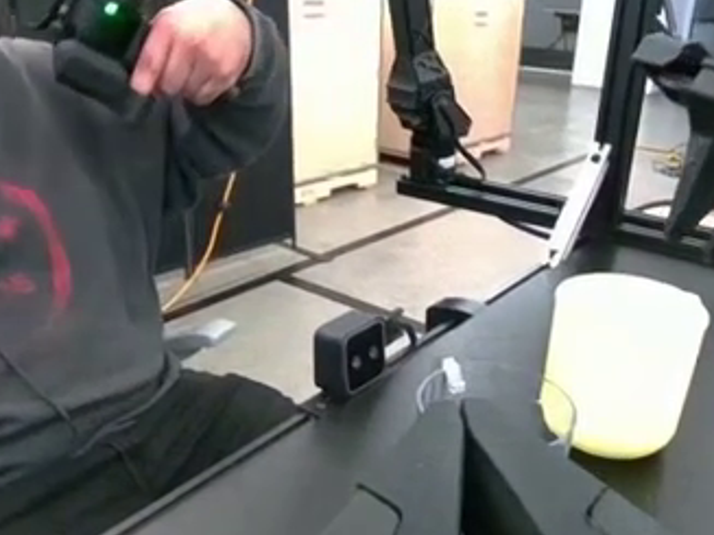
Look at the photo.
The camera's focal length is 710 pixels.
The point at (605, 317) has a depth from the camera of 0.380 metres.
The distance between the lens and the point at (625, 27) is 0.718 metres.
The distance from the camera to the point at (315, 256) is 3.017 metres.
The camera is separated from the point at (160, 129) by 0.734 metres.
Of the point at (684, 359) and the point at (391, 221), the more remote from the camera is the point at (391, 221).
